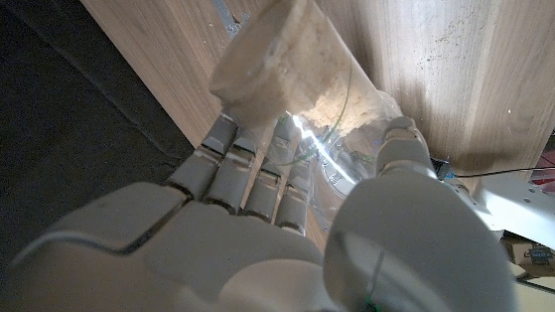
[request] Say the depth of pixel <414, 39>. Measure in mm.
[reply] 318 millimeters.
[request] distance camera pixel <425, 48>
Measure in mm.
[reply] 321 millimeters.
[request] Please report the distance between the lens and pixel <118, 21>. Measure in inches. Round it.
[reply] 17 inches.
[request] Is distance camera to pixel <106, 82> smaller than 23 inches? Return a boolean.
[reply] True
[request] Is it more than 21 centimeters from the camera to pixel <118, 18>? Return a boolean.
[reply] True
